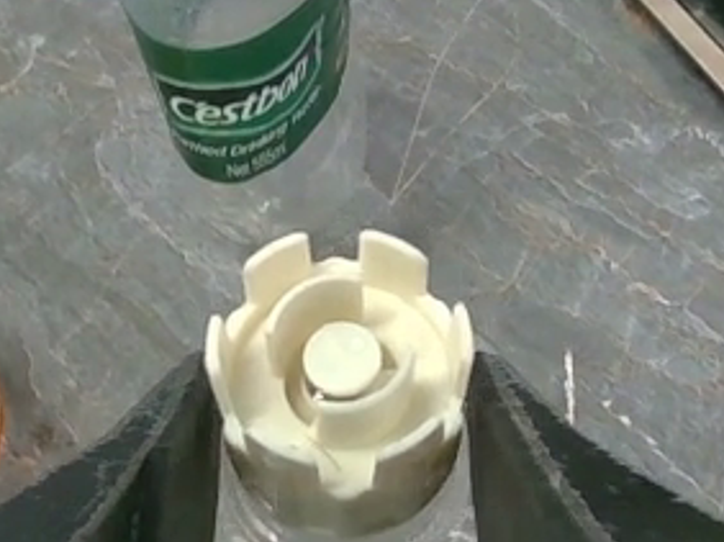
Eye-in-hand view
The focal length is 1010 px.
Give me the direct distance from point [522, 214] to point [589, 55]. Report lengths in centimeters.
~7.1 cm.
I'm trying to figure out if point [129, 455] or point [522, 214] is closer to the camera. Which?
Point [129, 455].
If I'm looking through this camera, how far away is point [286, 425] in centimeters?
~13.4 cm.
What's the camera depth reading for point [373, 345] in centimeters?
~13.5 cm.
In three-dimensional space, how far apart are point [286, 425] and point [129, 455] in centimeters?
~3.3 cm.
How far away from the viewer does point [722, 371] sit in centimeters?
~31.0 cm.
What's the range from the camera to point [589, 83] in centimeters?
~35.6 cm.
